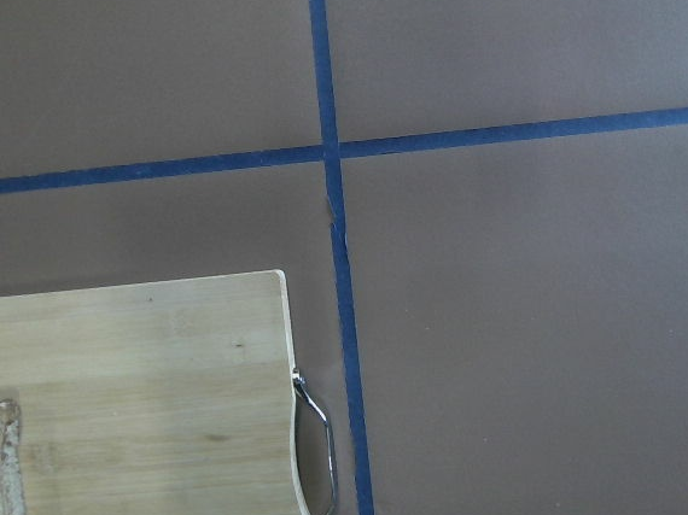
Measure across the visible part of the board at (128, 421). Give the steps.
Actual span ≈ 17.2 cm
Opposite edges: (22, 432), (295, 404)
Span in pixels = √((295 - 22)² + (432 - 404)²) = 274 px
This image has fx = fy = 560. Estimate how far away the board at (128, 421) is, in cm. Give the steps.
Distance from the camera = focal length × actual span / span in pixels = 560 × 17.2 / 274 = 35.2 cm
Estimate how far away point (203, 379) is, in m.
0.347
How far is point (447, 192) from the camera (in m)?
0.356
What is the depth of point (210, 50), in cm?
35.7
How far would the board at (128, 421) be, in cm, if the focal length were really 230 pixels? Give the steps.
Distance from the camera = focal length × actual span / span in pixels = 230 × 17.2 / 274 = 14.4 cm
